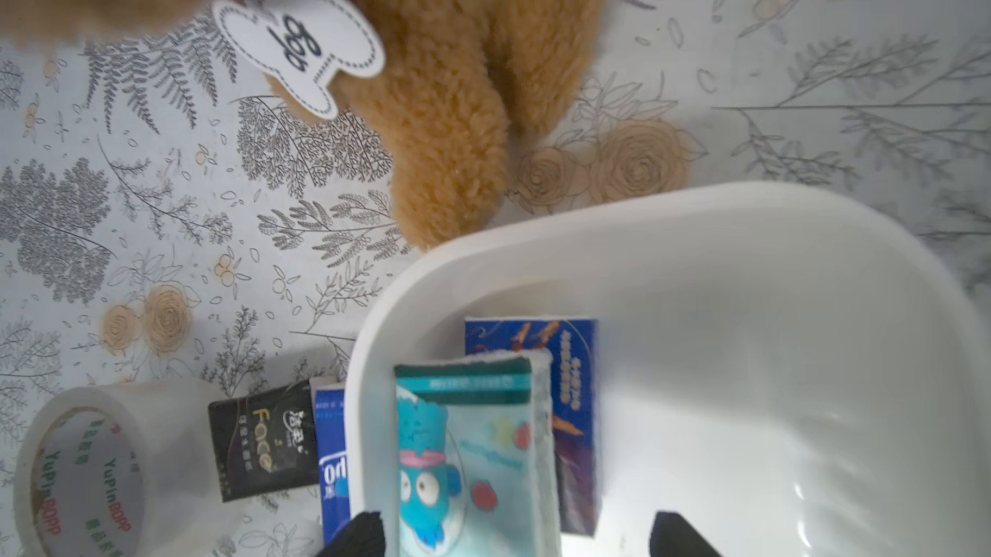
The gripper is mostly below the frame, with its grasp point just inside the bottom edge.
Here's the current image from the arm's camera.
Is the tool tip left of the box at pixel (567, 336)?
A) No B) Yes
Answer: B) Yes
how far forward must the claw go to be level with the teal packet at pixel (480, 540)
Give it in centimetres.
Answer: 0.7cm
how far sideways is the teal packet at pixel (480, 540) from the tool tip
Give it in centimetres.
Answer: Left 1.1cm
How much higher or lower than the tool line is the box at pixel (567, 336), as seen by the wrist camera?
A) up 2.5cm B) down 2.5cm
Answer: A) up 2.5cm
